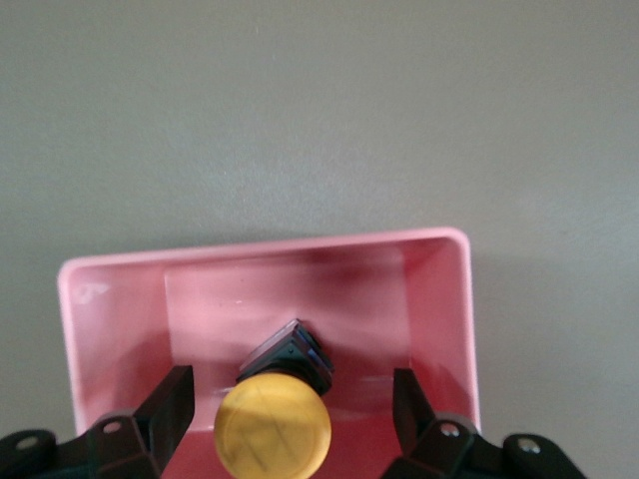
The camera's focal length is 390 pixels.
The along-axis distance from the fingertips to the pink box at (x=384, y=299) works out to 4.1 cm.
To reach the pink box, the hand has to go right.
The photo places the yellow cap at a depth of 12.5 cm.
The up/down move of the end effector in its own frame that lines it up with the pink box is 2.4 cm up.
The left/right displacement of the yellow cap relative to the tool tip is 0.6 cm left.
